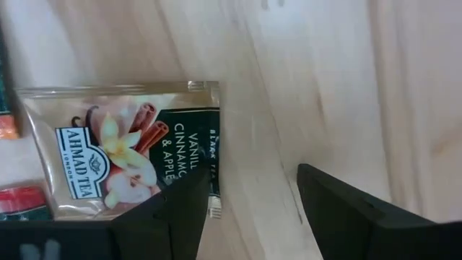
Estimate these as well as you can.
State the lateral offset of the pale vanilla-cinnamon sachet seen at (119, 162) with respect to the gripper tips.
left: 0.059 m
